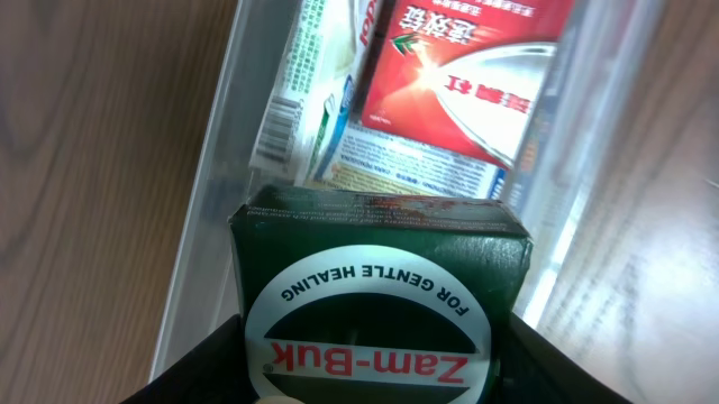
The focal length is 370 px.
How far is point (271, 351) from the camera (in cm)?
8.0
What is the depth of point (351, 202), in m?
0.082
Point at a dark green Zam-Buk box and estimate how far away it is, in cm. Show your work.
Pixel: (380, 275)
Edge pixels: (240, 291), (510, 309)
Span in pixels = √((510 - 240)² + (309 - 291)²) = 271 px
Physical span ≈ 5.7 cm
Depth = focal length · physical span / span in pixels = 370 · 5.7 / 271 = 7.8 cm
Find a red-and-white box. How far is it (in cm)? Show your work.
Pixel: (470, 48)
Edge pixels: (386, 38), (541, 84)
Span in pixels = √((541 - 386)² + (84 - 38)²) = 162 px
Physical span ≈ 6.5 cm
Depth = focal length · physical span / span in pixels = 370 · 6.5 / 162 = 14.8 cm
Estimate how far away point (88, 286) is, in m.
0.277
